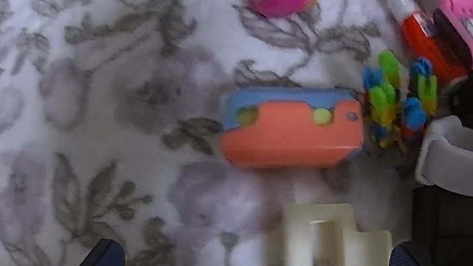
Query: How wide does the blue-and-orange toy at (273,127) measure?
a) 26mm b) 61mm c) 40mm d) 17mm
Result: c
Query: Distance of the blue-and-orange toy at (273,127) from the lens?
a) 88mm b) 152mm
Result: b
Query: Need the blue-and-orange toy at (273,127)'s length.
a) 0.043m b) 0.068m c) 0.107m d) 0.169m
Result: b
